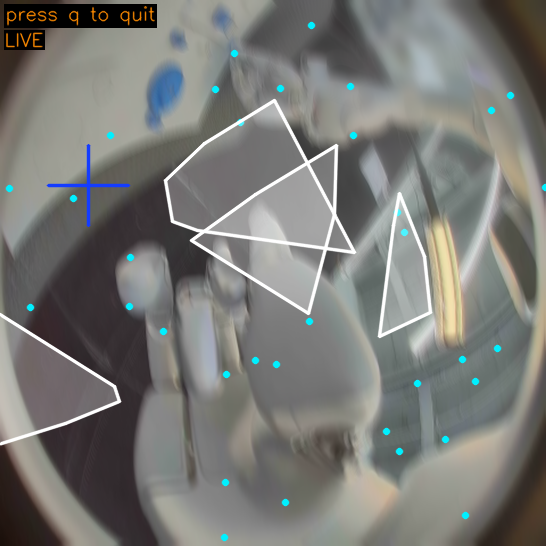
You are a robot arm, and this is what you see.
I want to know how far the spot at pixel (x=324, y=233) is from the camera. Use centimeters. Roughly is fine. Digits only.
111
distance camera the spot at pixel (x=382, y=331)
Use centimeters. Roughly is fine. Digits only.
222
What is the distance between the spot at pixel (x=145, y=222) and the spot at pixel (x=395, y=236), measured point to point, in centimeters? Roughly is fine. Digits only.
366
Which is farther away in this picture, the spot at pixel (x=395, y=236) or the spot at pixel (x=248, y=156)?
spot at pixel (x=395, y=236)
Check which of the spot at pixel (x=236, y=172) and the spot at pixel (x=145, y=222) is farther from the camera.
spot at pixel (x=236, y=172)
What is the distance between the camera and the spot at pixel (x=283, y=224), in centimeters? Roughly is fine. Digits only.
103
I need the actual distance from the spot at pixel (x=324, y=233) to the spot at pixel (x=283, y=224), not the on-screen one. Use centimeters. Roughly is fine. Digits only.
34
